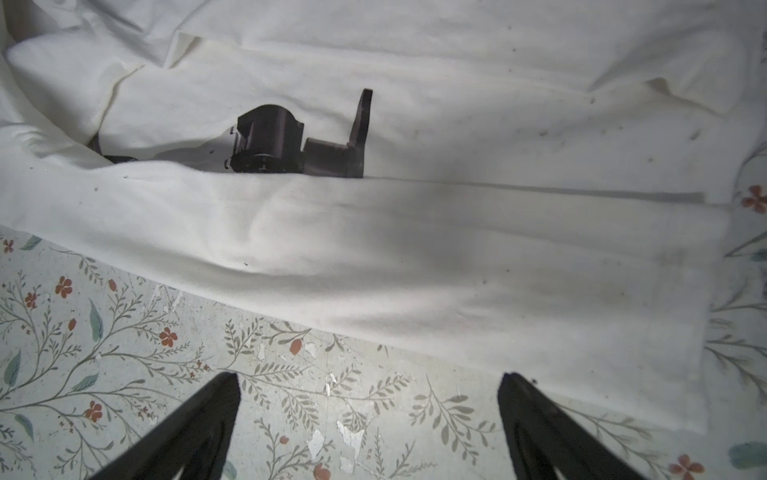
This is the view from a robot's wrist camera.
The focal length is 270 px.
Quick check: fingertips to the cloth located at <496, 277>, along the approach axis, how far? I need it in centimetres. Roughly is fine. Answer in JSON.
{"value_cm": 7}

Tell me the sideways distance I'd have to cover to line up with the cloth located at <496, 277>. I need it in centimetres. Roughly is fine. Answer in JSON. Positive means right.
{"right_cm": 8}

